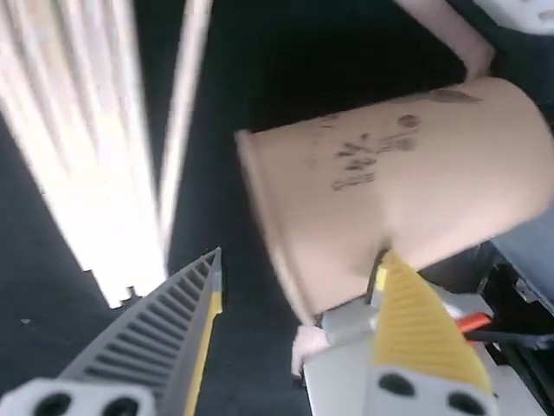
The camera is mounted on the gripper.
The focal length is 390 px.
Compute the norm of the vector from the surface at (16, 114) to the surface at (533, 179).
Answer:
7.4 inches
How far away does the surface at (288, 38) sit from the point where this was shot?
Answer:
5.5 inches
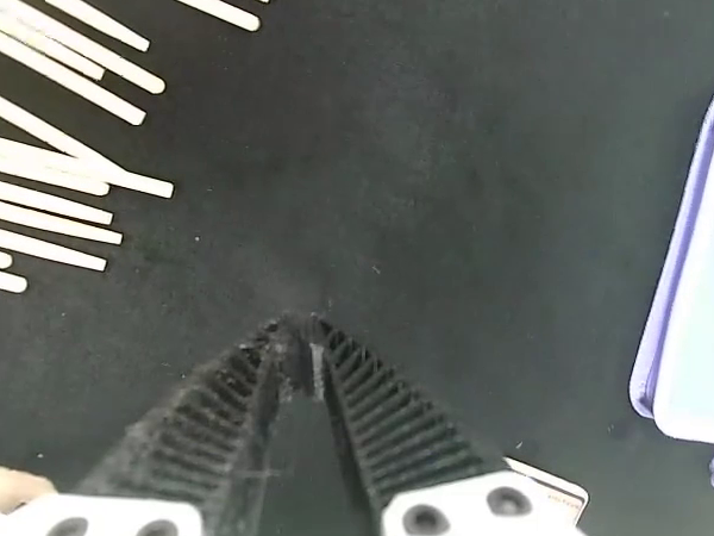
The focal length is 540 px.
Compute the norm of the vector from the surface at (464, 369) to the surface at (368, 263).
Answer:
3.1 inches
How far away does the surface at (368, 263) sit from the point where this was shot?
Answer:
10.0 inches
